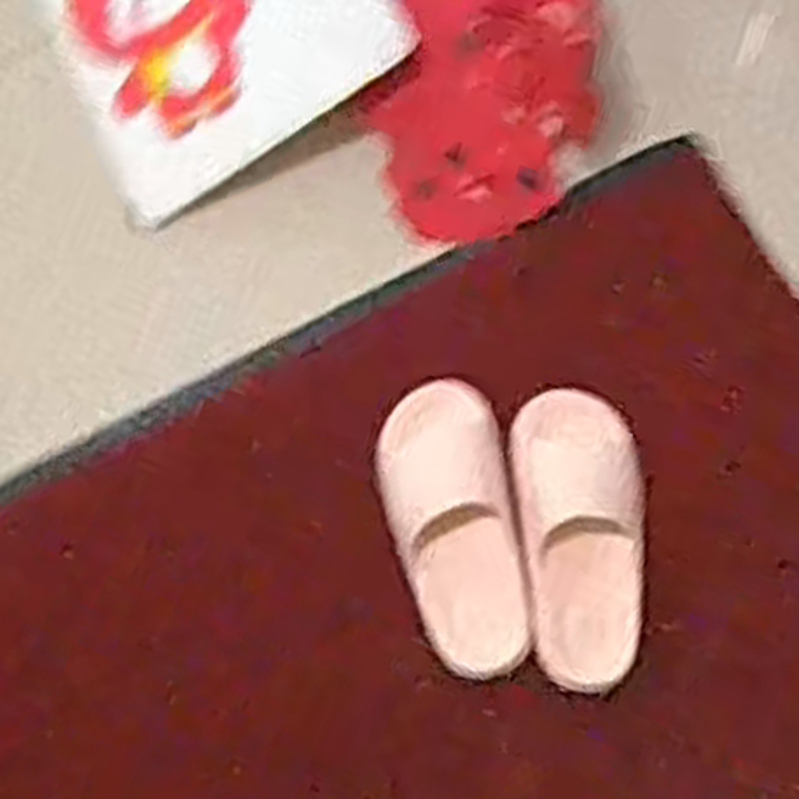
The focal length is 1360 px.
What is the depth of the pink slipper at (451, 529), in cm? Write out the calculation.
Edges: (423, 384), (482, 679)
Actual span across the view ≈ 26.2 cm
Span in the image = √((482 − 423)² + (679 − 384)²) = 301 px
Depth = focal length × actual span / span in the image = 1360 × 26.2 / 301 = 118.4 cm
